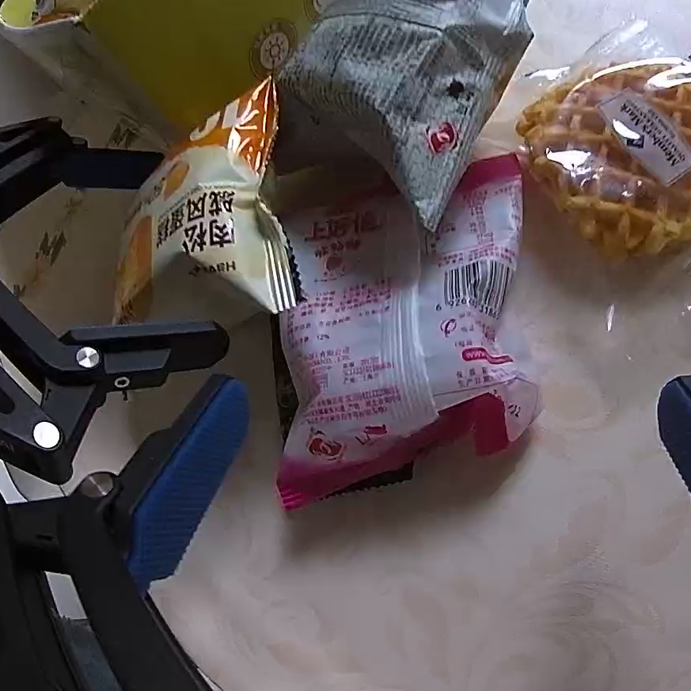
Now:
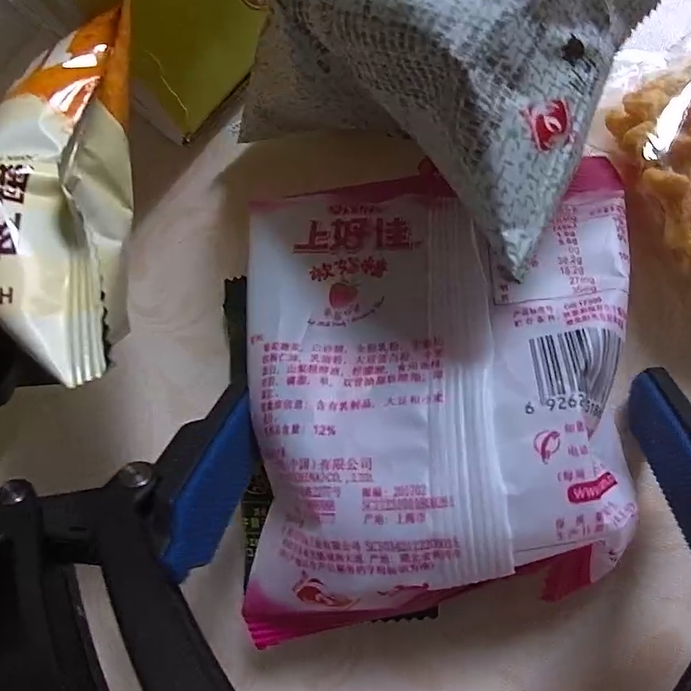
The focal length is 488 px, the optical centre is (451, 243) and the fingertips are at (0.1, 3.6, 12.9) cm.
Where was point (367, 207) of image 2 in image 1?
[349, 209]
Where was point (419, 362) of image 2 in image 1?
[378, 292]
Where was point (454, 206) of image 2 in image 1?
[404, 194]
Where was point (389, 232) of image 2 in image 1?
[362, 222]
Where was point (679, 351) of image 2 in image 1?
[582, 285]
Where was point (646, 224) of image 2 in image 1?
[547, 195]
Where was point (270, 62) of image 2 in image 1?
[280, 120]
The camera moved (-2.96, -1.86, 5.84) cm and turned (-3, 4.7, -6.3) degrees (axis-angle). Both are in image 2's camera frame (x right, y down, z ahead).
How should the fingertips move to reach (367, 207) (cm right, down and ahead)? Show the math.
In image 1: (349, 209)
Lens distortion: small
Corrected for the turn = (349, 209) rotated by (3, -4.7, 6.3) degrees = (312, 169)
Shift in x = 312 - 367 = -55 px
Pixels from centre = 312 - 451 = -139 px
Depth = (focal length · move right - pixels from centre · move ahead) / shift = (488 · (-2.96) - (-139) · 5.84) / (-55) = (-1444.48 - (-811.76)) / (-55) = -632.72 / (-55) = 11.5 cm
Right of the camera = (x - centre x) · depth / focal length = (367 - 451) · 11.5 / 488 = -2.0 cm
Down from the camera = (y - centre y) · depth / focal length = (207 - 243) · 11.5 / 488 = -0.8 cm
From the fingertips = (right, down, depth) - fingertips = (-2.0, -0.8, 11.5) - (0.1, 3.6, 12.9) = (-2.1, -4.4, -1.4) cm
If I closed now, would that point be between the fingertips? no
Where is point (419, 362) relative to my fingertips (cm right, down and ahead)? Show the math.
In image 1: (378, 292)
Lens distortion: small
Corrected for the turn = (378, 292) rotated by (3, -4.7, 6.3) degrees = (333, 256)
Shift in y = 256 - 362 = -106 px
Pixels from centre = 256 - 243 = 13 px
Depth = (focal length · move down - pixels from centre · move ahead) / shift = (488 · (-1.86) - 13 · 5.84) / (-106) = (-907.68 - 75.92) / (-106) = -983.6 / (-106) = 9.3 cm
Right of the camera = (x - centre x) · depth / focal length = (419 - 451) · 9.3 / 488 = -0.6 cm
Down from the camera = (y - centre y) · depth / focal length = (362 - 243) · 9.3 / 488 = 2.3 cm
From the fingertips = (right, down, depth) - fingertips = (-0.6, 2.3, 9.3) - (0.1, 3.6, 12.9) = (-0.7, -1.3, -3.6) cm
If I closed now, would that point be between the fingertips? no
